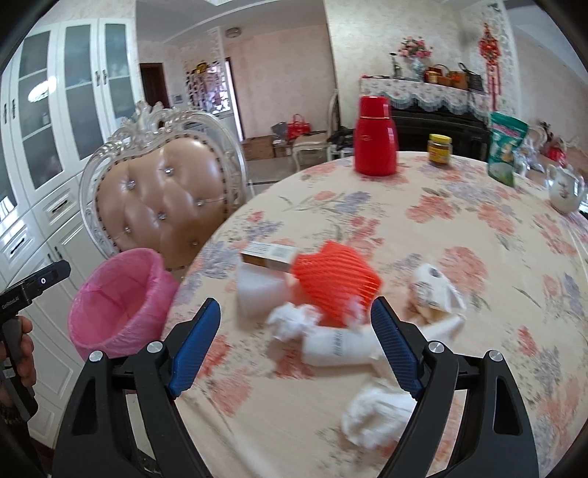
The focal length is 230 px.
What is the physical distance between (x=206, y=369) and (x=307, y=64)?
417.6 centimetres

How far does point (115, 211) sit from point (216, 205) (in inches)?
12.54

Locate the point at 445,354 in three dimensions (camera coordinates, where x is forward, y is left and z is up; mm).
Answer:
(61, -54, -40)

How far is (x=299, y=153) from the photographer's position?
286.4 cm

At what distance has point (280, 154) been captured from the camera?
381.0cm

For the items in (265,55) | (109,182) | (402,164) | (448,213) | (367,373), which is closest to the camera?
(367,373)

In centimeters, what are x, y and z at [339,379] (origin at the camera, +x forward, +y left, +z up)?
(19.6, -4.4, -13.8)

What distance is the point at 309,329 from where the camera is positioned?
0.696ft

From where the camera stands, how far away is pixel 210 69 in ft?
7.87

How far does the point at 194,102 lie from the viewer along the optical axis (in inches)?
108.56

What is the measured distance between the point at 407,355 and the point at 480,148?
2.84 meters

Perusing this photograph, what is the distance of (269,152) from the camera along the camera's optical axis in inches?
150.27

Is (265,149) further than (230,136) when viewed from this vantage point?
Yes

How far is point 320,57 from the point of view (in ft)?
9.27

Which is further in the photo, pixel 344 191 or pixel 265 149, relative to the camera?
pixel 265 149

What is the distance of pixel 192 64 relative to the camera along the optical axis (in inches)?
92.34

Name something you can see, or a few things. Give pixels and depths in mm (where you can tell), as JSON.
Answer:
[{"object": "jar", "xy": [439, 149], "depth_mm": 614}, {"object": "white tube", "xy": [341, 345], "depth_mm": 202}, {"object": "green bag", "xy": [507, 147]}, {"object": "small box", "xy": [270, 254], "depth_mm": 267}, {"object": "red flask", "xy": [375, 137], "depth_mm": 553}, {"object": "white teapot", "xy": [563, 191]}]

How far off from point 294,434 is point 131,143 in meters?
0.76
